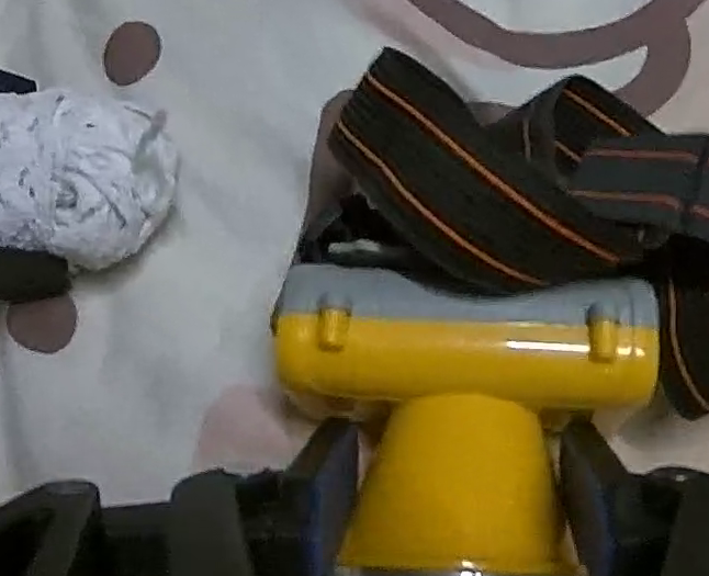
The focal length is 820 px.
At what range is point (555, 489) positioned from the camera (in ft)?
0.430

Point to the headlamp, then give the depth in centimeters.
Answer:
(463, 407), 13.5 centimeters

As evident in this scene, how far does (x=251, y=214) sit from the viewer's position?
0.678 feet

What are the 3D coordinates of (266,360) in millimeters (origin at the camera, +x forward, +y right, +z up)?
(193, -21, -17)

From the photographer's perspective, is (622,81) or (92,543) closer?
(92,543)

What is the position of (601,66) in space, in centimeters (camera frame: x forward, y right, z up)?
(20.7, 6.6, 5.9)

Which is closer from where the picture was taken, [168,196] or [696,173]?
[696,173]

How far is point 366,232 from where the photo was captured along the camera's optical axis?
0.150 metres

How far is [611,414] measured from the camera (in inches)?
5.42

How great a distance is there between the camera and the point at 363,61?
217 mm

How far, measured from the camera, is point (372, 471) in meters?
0.136

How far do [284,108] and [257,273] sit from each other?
47mm

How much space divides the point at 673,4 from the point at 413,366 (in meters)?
0.143

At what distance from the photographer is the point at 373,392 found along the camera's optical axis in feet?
0.458

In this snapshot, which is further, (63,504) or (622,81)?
(622,81)

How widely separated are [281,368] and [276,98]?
10.0cm

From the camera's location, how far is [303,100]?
216 mm

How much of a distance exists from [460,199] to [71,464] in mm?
121
